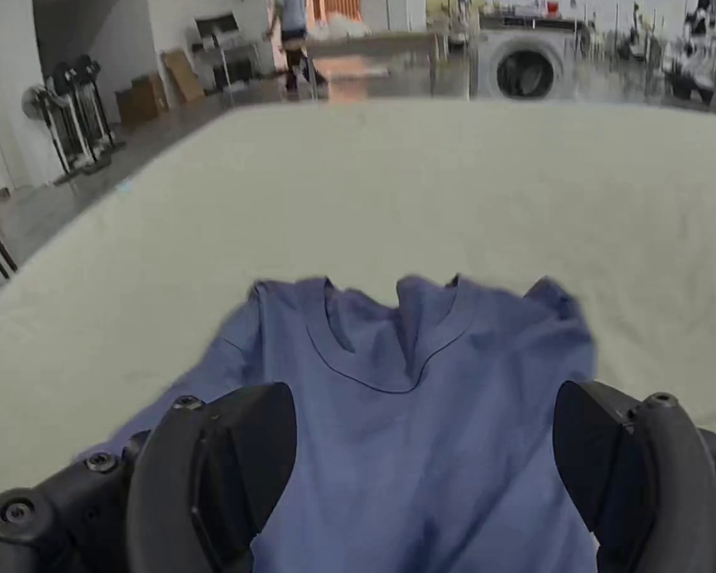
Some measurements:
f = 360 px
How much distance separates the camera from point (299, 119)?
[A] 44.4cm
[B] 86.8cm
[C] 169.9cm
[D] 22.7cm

[B]

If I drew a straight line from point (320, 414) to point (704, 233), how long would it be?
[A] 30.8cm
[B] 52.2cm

[B]

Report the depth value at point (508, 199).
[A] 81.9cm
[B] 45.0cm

[B]

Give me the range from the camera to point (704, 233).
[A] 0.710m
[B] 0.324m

[B]

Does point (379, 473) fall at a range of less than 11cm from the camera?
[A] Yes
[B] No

[B]

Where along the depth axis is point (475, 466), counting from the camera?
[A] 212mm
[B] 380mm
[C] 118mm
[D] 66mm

[A]

